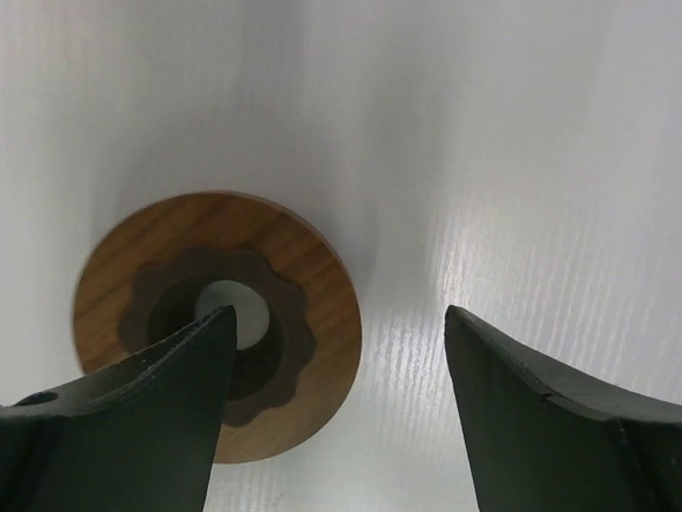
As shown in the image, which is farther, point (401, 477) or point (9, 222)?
point (401, 477)

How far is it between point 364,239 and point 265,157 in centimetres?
4.7

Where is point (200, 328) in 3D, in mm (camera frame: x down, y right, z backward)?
(19, -37, -120)

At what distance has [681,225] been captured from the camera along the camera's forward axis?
171mm

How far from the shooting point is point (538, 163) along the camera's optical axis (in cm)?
16.5

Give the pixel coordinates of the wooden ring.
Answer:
[303, 262]

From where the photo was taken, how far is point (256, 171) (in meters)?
0.165

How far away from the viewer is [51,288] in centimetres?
17.4

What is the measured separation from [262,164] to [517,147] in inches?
3.64

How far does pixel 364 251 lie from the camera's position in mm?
172

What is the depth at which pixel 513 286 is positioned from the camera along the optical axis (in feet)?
0.576

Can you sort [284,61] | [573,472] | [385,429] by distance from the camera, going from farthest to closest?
[385,429]
[284,61]
[573,472]

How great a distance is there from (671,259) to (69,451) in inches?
7.98

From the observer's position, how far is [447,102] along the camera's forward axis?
16.0cm

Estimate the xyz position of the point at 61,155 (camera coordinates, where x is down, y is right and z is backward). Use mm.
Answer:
(-36, -101, -163)

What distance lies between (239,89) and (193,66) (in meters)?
0.017

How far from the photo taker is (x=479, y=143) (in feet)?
0.537

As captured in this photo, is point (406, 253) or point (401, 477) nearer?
point (406, 253)
